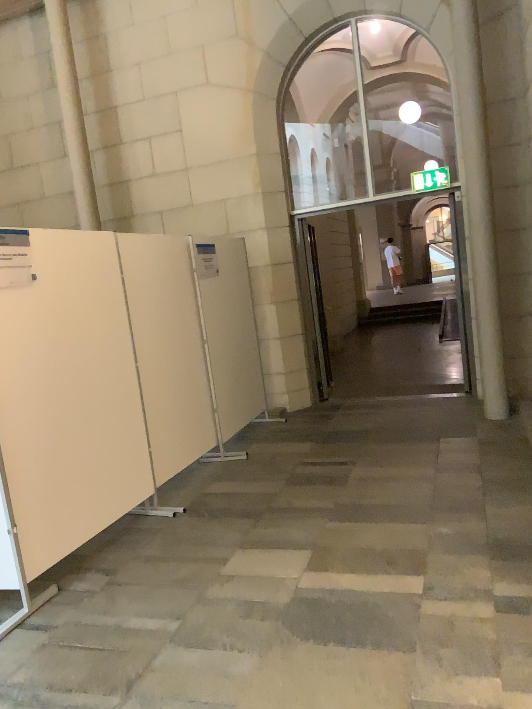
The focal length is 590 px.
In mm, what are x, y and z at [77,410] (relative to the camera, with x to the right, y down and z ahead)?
(-1094, 332, 3406)

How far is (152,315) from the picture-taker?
424cm

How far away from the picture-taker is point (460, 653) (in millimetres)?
2244

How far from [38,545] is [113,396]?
1.01m

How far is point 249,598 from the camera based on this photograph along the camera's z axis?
2816 mm

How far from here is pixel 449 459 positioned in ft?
14.3

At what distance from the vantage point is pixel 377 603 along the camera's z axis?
8.65 ft

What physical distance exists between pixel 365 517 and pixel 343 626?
43.0 inches

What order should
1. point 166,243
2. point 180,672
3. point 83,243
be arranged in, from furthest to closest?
1. point 166,243
2. point 83,243
3. point 180,672

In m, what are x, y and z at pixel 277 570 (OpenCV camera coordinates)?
(0.05, 1.13, 3.05)

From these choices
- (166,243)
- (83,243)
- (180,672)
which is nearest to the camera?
(180,672)

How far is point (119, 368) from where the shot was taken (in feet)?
12.5

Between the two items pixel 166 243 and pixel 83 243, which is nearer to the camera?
pixel 83 243

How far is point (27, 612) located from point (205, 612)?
0.93m

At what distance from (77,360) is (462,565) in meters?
2.35

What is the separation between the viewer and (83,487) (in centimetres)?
342

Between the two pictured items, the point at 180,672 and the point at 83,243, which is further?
the point at 83,243

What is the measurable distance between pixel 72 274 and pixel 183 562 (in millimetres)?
1767

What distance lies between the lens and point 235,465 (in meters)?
4.86

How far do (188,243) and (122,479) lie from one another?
1.98m

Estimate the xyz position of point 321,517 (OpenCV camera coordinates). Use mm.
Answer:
(335, 1019, 3631)

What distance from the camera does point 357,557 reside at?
3.09 m
